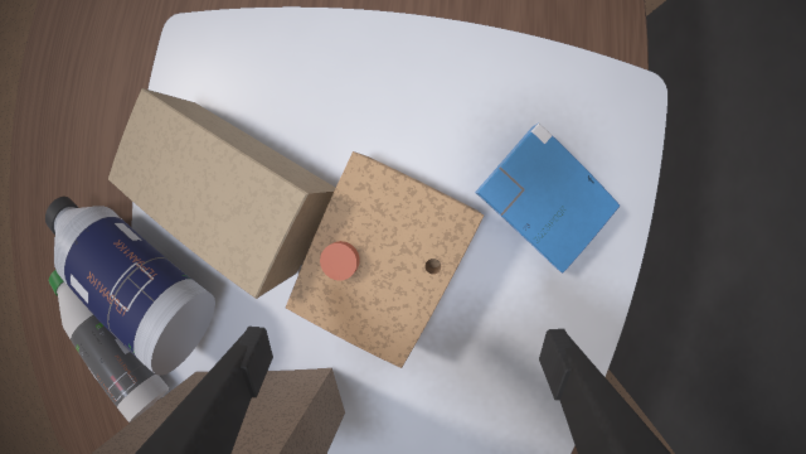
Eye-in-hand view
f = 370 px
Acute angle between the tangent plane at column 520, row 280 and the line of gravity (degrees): 90
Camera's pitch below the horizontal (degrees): 81
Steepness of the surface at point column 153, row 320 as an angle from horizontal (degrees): 32
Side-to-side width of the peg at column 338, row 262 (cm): 2
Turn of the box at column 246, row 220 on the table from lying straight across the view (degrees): 31
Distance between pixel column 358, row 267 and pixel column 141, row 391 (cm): 20
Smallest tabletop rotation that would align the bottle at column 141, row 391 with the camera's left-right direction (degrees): 48
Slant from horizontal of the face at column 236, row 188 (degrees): 0
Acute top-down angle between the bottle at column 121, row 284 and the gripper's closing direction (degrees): 30
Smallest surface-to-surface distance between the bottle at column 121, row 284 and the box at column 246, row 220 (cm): 3
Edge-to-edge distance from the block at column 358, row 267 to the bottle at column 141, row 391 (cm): 15
